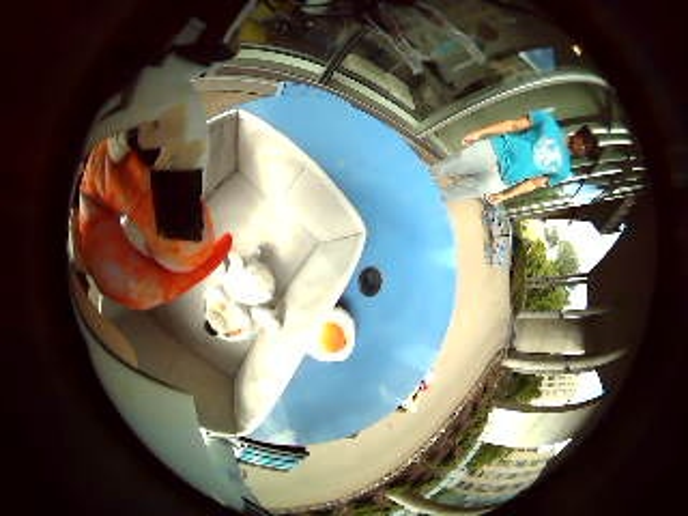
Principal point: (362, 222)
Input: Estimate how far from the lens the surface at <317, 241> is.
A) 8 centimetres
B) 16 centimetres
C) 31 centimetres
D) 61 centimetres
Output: C
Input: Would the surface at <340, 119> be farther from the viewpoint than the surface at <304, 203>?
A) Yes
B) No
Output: A
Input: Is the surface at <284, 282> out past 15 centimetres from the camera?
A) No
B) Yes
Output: B
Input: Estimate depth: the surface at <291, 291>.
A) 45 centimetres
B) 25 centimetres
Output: B
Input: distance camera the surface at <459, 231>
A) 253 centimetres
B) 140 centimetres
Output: A
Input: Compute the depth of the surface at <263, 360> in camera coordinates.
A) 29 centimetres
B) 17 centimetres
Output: B
